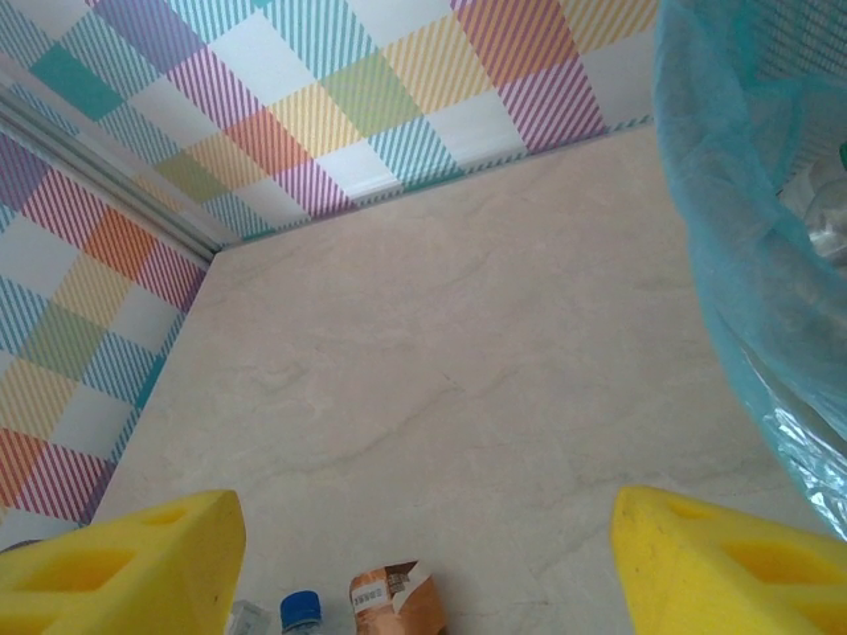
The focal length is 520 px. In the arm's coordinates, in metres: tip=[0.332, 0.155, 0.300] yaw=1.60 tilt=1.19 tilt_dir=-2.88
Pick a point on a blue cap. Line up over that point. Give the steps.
Blue cap: pixel (301, 607)
Spot straight below the gripper: below the image
Error right in the image ≈ -0.267 m
Error up in the image ≈ 0.043 m
Image right, in the arm's axes = (cos(yaw), sin(yaw)) = (cos(1.60), sin(1.60)) = (-0.029, 1.000)
Image up, in the arm's axes = (-sin(yaw), cos(yaw)) = (-1.000, -0.029)
Move = error right · image right + error up · image up = -0.267 · (-0.029, 1.000) + 0.043 · (-1.000, -0.029) = (-0.035, -0.268) m
Goal = tip + move = (0.332, 0.155) + (-0.035, -0.268) = (0.297, -0.113) m
Distance to move = √((-0.035)² + (-0.268)²) = 0.270 m
Lined up to begin with (within 0.02 m)? 0.270 ≥ 0.02, so no
